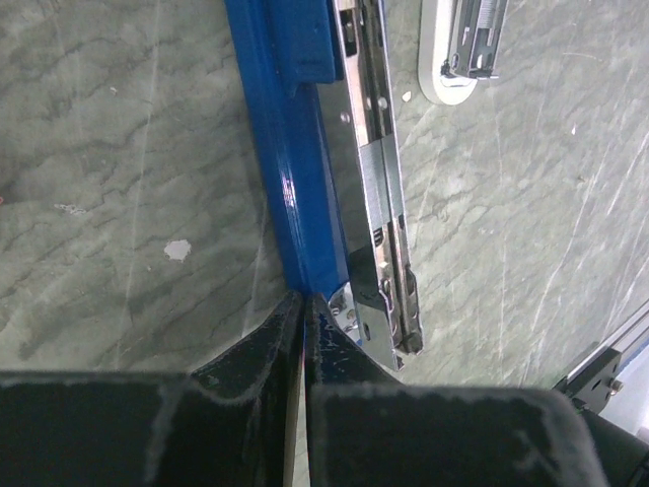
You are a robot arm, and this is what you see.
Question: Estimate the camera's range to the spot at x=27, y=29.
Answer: About 0.09 metres.

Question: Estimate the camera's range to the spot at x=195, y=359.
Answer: About 0.14 metres.

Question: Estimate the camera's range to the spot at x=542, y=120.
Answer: About 0.22 metres.

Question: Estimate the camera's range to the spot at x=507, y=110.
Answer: About 0.20 metres.

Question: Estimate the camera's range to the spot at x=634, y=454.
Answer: About 0.31 metres.

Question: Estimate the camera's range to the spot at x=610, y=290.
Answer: About 0.36 metres.

